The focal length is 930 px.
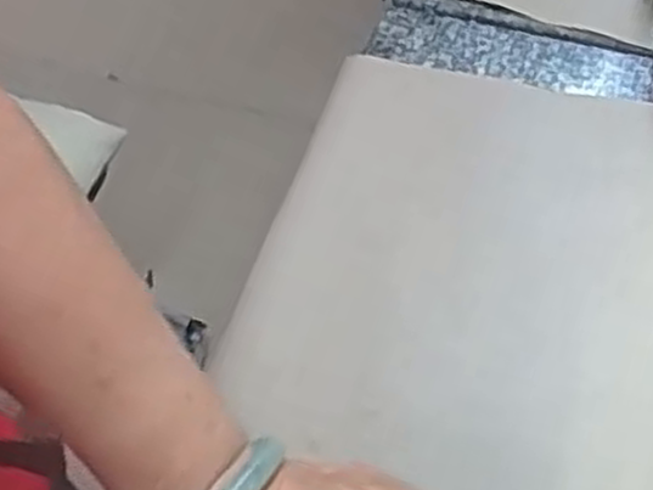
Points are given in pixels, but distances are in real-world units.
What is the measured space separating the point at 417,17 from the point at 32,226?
1.447ft

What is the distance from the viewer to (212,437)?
1.301 feet

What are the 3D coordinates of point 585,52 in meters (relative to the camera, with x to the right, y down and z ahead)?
(0.200, -0.148, 0.687)

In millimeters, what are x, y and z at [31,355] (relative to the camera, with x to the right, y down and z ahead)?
(-106, 39, 378)

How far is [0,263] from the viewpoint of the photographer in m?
0.365

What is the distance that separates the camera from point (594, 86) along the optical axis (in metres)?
0.676

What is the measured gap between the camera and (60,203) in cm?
38.2

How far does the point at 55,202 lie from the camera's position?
14.97 inches

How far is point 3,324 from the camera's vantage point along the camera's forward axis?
37.3cm

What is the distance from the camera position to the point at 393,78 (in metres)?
0.702

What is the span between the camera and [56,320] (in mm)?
372

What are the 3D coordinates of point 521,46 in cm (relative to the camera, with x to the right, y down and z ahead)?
(15.1, -15.5, 70.1)

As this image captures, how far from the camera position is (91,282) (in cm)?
38.2
